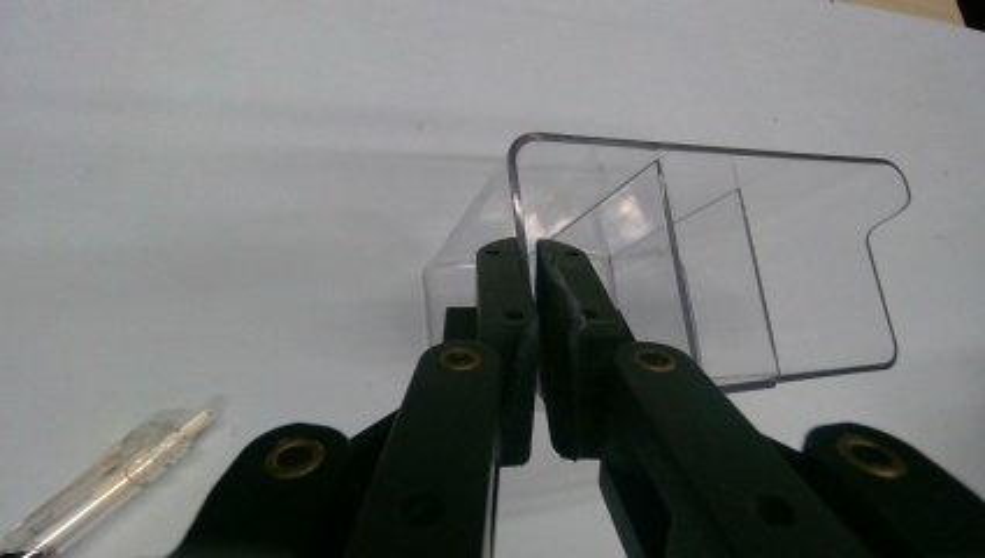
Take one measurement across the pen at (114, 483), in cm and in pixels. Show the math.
Physical size ≈ 1.5 cm
Endpoints: (98, 462), (127, 499)
Size in pixels = √((127 − 98)² + (499 − 462)²) = 47 px
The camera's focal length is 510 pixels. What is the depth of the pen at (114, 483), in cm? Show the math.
Depth = focal length × physical size / size in pixels = 510 × 1.5 / 47 = 16.3 cm
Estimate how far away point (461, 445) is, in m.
0.059
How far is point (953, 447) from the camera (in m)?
0.275
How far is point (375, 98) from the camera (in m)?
0.216
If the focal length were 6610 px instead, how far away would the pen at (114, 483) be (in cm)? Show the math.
Depth = focal length × physical size / size in pixels = 6610 × 1.5 / 47 = 211.0 cm
